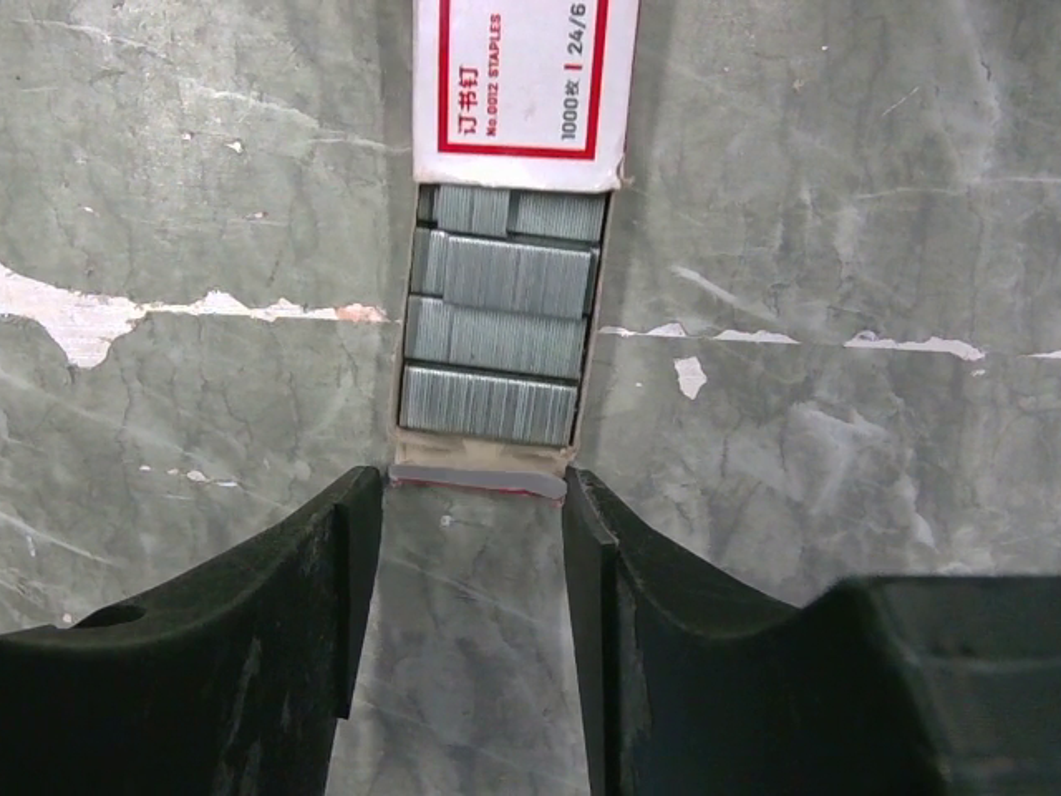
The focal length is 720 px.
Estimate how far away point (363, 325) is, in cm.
14.7
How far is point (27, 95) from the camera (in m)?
0.135
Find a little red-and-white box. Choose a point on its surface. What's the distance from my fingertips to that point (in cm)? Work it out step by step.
Where the fingertips would meet: pixel (470, 485), depth: about 14.9 cm
Little red-and-white box: pixel (523, 62), depth: about 11.8 cm
Ahead = object depth - fingertip depth = 11.8 - 14.9 = -3.1 cm
Right of the fingertips: about 1.0 cm
Down from the fingertips: about -7.3 cm
Straight-line distance = sqrt(ahead^2 + right^2 + down^2) = sqrt((-3.1)^2 + 1.0^2 + (-7.3)^2) = 8.0 cm
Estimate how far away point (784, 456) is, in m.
0.156
